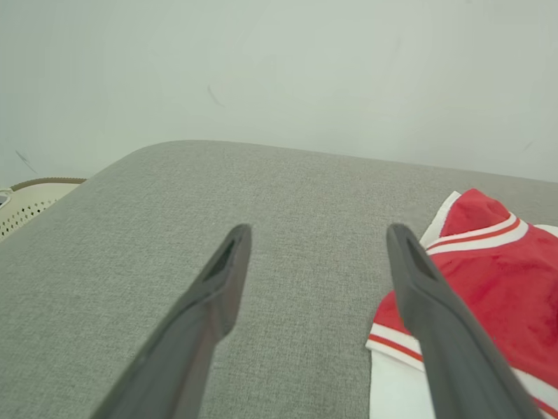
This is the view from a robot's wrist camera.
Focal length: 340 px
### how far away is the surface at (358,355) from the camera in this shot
~19.8 centimeters.

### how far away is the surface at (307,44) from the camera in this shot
~54.1 centimeters.

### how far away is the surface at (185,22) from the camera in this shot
~56.2 centimeters.

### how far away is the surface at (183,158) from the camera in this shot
~43.2 centimeters.

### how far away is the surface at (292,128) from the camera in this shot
~61.5 centimeters.

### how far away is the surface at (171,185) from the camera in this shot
~36.6 centimeters.

